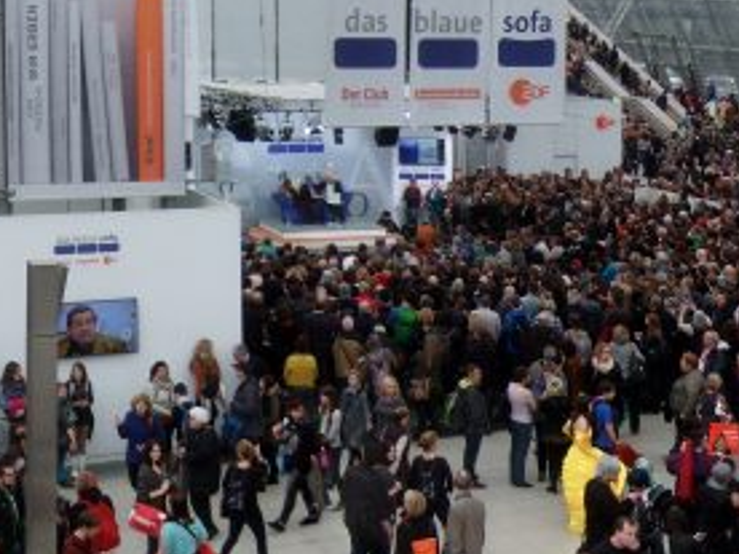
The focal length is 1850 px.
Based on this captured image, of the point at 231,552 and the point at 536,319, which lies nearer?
the point at 231,552

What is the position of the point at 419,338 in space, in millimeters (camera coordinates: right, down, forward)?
(501, 625, 18767)

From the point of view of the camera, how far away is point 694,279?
21163 mm

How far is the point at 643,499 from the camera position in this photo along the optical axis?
12.7 meters

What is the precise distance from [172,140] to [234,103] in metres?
17.1

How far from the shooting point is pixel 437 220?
32173 millimetres

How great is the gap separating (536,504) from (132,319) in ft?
13.8

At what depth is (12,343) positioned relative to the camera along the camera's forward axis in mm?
17128

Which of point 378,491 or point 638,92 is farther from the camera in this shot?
point 638,92

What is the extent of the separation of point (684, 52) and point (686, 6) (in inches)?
84.6

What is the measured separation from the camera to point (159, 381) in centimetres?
1643

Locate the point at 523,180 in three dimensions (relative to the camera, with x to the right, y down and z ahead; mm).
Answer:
(2778, -1740, 33552)

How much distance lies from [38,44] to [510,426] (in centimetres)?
561

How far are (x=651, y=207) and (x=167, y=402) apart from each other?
604 inches

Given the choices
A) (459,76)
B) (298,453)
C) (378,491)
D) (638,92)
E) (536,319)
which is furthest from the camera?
(638,92)

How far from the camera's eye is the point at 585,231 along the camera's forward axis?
1051 inches

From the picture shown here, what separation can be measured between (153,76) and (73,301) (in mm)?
2287

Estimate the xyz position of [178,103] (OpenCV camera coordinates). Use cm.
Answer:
(-185, -168, 1783)

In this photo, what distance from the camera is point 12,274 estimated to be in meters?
17.1

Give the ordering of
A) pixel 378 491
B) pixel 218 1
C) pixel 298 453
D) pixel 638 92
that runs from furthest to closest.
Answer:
pixel 638 92 > pixel 218 1 > pixel 298 453 > pixel 378 491

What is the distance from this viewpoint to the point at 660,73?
5710 cm

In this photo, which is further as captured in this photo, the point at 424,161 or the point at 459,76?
the point at 424,161

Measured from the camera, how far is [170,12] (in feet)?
57.7
